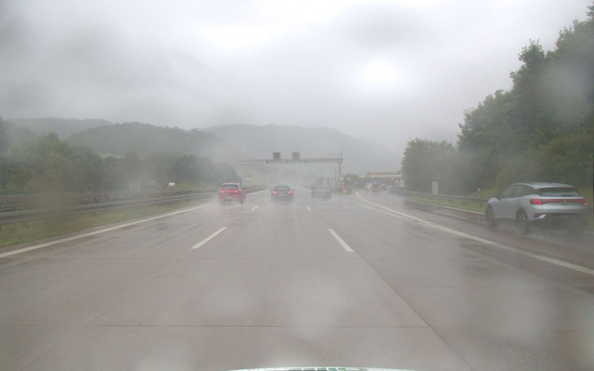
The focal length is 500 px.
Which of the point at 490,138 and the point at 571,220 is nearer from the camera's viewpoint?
the point at 571,220

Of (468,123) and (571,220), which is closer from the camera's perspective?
(571,220)

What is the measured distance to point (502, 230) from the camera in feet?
56.3

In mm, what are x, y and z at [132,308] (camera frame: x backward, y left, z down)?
(-6410, 2168, 1545)

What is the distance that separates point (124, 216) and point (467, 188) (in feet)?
126

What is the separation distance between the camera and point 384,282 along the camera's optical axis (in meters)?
8.09

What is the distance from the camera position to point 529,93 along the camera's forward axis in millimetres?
42746

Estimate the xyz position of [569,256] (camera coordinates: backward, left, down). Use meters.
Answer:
(-11.17, -5.98, 1.59)

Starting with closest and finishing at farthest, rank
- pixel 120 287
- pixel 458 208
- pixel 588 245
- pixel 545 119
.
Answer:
1. pixel 120 287
2. pixel 588 245
3. pixel 458 208
4. pixel 545 119

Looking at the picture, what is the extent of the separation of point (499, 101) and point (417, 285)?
4186cm

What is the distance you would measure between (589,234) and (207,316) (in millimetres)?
11964

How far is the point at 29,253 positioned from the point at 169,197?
64.2ft

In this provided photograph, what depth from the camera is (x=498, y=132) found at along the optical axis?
153 feet

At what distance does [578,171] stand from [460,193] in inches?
1031

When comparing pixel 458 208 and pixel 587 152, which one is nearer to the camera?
pixel 587 152

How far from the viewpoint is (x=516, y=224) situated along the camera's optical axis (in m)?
16.2

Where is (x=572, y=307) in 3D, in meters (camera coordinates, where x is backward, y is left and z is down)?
(-6.50, -3.52, 1.55)

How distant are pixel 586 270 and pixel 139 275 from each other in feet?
26.8

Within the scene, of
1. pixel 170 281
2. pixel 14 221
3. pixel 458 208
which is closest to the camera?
pixel 170 281

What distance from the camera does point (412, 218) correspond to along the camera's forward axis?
23976mm

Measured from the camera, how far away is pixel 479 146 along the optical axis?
2011 inches

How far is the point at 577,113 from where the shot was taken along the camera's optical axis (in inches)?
1354

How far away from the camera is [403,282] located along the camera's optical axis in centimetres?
824
